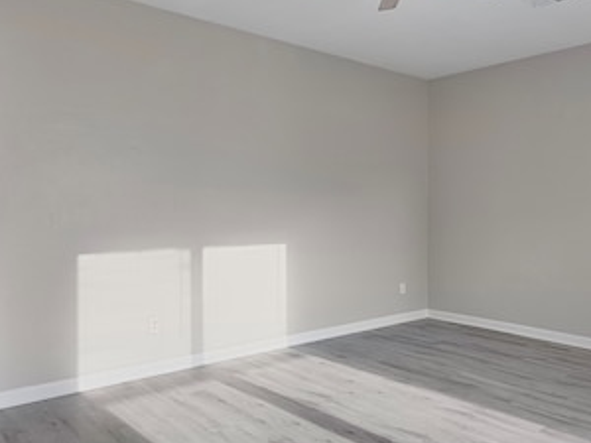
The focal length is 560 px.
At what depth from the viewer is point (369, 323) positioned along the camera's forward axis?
19.5 feet

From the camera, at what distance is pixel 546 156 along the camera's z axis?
5209 millimetres

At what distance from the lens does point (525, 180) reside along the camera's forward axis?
541 centimetres

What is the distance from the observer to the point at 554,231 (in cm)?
516

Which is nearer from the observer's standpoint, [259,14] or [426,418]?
[426,418]

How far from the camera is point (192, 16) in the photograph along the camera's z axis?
4593 millimetres

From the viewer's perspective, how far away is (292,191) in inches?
209

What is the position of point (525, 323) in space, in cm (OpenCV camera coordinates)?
(234, 104, 542)

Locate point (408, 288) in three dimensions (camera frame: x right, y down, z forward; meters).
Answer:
(1.33, 0.77, 6.30)

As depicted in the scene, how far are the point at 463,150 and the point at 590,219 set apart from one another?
162cm

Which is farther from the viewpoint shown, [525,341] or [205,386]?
[525,341]

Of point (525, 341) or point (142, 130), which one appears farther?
point (525, 341)

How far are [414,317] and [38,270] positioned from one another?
3.95 metres

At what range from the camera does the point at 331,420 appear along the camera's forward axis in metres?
3.46

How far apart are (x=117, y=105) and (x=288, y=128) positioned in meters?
1.59

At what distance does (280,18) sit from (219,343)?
9.04 feet

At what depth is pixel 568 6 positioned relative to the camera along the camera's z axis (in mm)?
3965

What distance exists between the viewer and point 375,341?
5409 mm

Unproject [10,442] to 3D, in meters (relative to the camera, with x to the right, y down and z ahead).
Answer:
(-1.54, 1.21, 3.33)

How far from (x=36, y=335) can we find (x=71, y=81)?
1756 millimetres

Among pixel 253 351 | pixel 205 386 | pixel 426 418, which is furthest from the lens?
pixel 253 351

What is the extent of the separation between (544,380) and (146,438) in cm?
279

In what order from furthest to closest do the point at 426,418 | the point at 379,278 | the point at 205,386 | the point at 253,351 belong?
1. the point at 379,278
2. the point at 253,351
3. the point at 205,386
4. the point at 426,418
